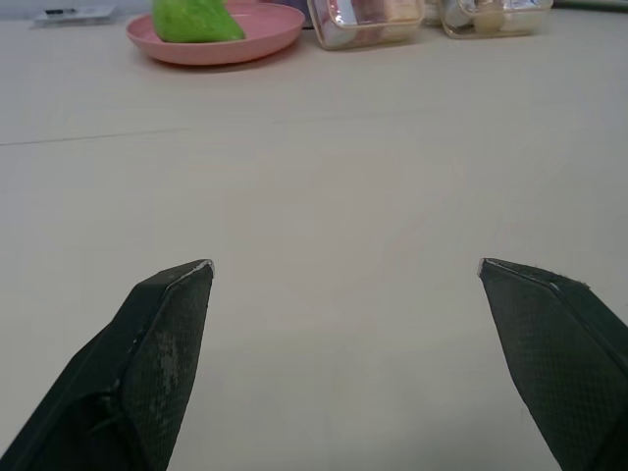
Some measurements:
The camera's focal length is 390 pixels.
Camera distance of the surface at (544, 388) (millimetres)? 75
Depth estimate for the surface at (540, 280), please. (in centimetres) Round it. 8
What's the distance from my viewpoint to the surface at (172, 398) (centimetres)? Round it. 7
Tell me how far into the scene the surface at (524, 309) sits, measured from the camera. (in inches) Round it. 3
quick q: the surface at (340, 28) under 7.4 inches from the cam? no
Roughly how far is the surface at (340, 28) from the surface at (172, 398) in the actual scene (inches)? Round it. 17
